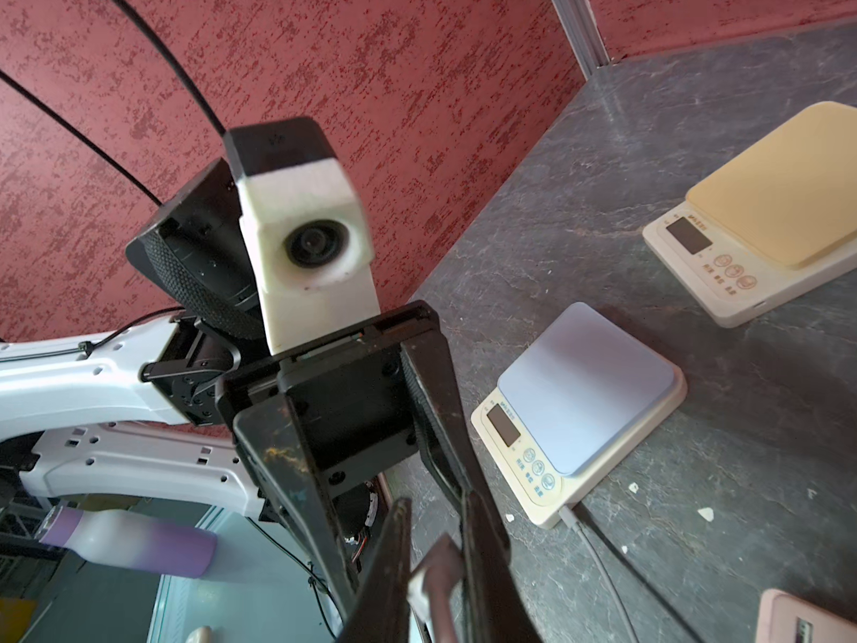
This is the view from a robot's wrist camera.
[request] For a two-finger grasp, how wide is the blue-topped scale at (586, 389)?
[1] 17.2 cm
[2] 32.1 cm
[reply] [1]
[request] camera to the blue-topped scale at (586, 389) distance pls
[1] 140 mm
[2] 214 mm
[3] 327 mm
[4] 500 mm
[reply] [3]
